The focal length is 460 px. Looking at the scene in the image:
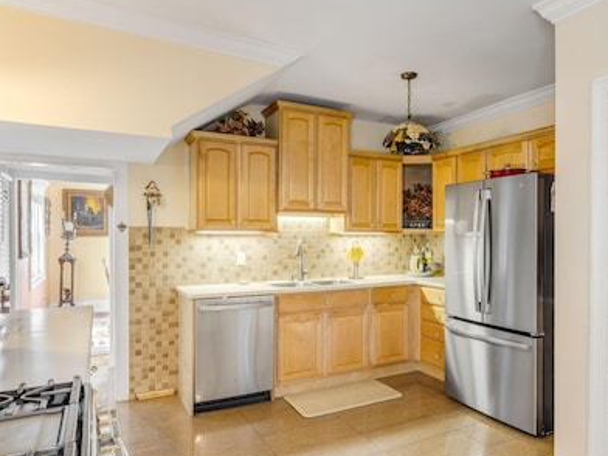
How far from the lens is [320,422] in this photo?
337cm

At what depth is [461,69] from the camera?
3.40 meters

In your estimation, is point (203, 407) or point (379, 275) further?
point (379, 275)

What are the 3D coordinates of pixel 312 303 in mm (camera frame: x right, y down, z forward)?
(96, 668, 4049)

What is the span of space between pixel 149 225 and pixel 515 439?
10.8 feet

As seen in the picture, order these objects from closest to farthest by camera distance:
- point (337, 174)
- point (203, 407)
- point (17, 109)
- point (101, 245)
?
1. point (17, 109)
2. point (203, 407)
3. point (337, 174)
4. point (101, 245)

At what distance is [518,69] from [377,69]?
3.57 ft

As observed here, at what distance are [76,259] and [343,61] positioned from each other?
5.38 m

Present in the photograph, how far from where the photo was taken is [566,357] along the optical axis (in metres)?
2.26

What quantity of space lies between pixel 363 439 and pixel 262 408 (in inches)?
39.6

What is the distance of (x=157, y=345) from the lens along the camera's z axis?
409cm

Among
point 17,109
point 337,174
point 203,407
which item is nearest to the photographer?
point 17,109

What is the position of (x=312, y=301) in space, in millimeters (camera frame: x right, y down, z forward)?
(96, 655, 4049)

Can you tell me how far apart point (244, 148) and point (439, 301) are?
2.25 metres

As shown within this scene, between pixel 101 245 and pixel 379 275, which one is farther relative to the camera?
pixel 101 245

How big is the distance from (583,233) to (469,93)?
2.18 metres

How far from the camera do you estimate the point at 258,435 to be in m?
3.22

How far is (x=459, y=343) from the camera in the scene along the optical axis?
3548 mm

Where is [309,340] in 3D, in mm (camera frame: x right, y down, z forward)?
(68, 995, 4034)

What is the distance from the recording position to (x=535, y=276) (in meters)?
2.91

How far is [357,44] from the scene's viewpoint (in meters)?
3.05

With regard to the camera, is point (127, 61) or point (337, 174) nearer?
point (127, 61)

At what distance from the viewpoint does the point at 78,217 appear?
7.15m
